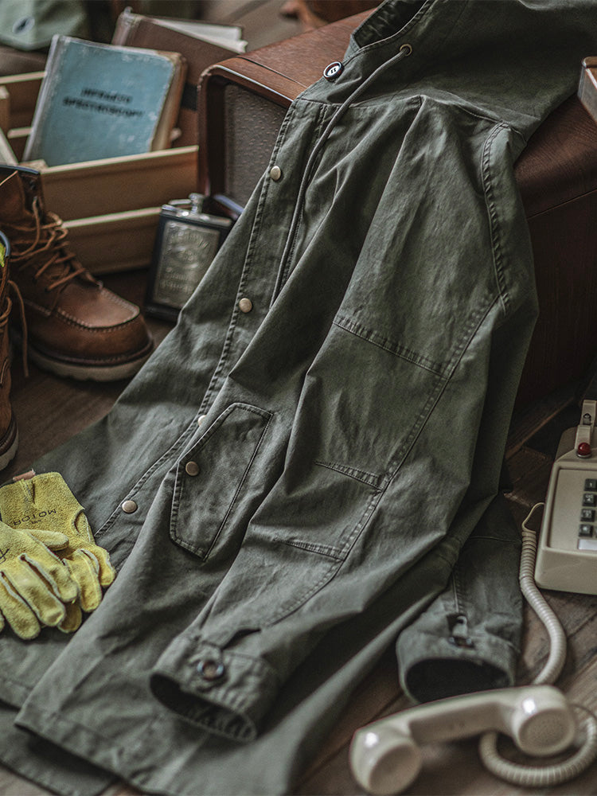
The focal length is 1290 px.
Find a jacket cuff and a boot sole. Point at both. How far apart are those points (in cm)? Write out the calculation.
Jacket cuff: pixel (215, 688), depth ≈ 117.8 cm
Boot sole: pixel (87, 368), depth ≈ 163.7 cm
Difference in the image plane ≈ 35.6 cm
Depth difference = 163.7 - 117.8 = 45.9 cm
Total distance = √(difference in the image plane² + depth difference²) = √(35.6² + 45.9²) = 58.1 cm
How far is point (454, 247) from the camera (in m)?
1.302
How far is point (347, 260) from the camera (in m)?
1.383
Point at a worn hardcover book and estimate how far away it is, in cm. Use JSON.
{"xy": [104, 101], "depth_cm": 189.5}
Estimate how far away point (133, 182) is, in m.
1.797
